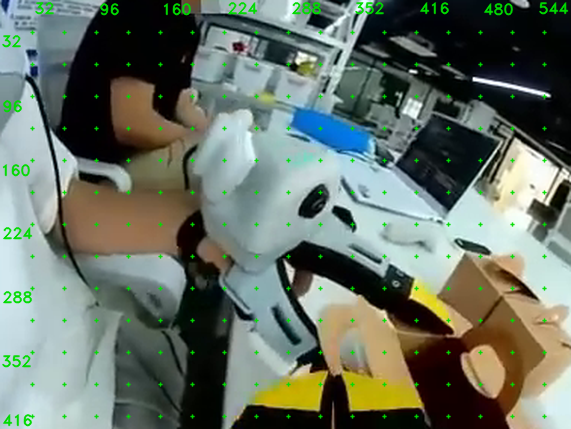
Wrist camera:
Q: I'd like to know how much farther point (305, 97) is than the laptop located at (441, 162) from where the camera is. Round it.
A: 1.4 meters more distance.
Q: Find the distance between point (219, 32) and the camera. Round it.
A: Depth: 3.4 meters.
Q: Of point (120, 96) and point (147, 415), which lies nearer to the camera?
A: Point (147, 415) is closest.
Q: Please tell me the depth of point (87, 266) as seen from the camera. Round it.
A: Depth: 0.4 meters.
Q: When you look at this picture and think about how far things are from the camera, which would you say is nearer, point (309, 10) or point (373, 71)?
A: Should be point (309, 10).
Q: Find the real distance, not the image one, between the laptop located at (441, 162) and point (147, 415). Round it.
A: Roughly 0.8 meters.
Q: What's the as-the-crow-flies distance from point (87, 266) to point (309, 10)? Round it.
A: About 3.4 meters, straight-line.
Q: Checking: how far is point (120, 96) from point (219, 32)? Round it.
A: I'd say 3.5 meters.
